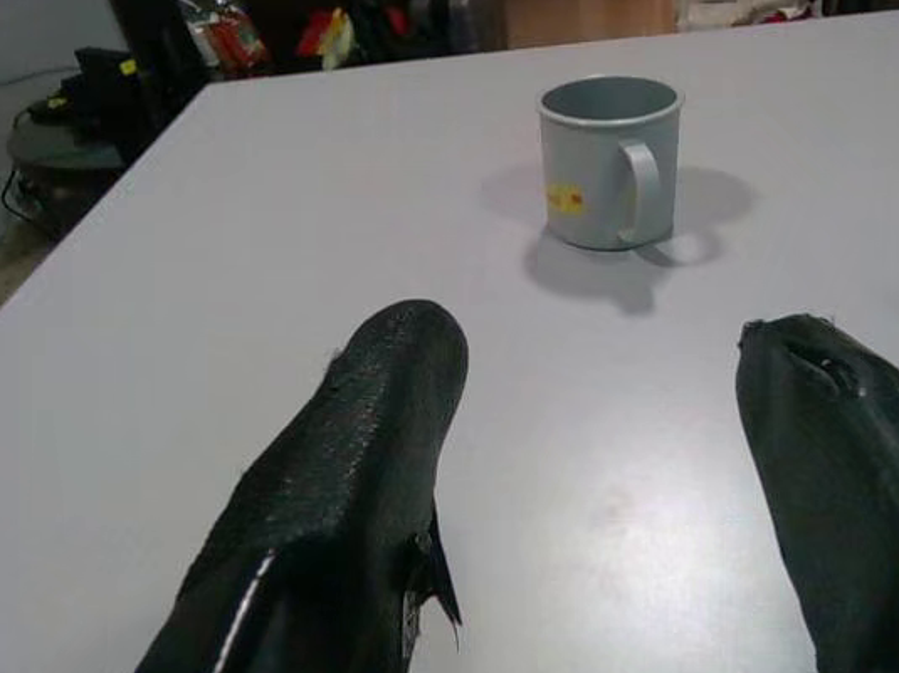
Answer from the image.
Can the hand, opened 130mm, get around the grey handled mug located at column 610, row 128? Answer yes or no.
yes
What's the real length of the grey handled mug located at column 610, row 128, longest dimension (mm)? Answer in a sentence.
The object referred to as the grey handled mug located at column 610, row 128 is roughly 104mm long.
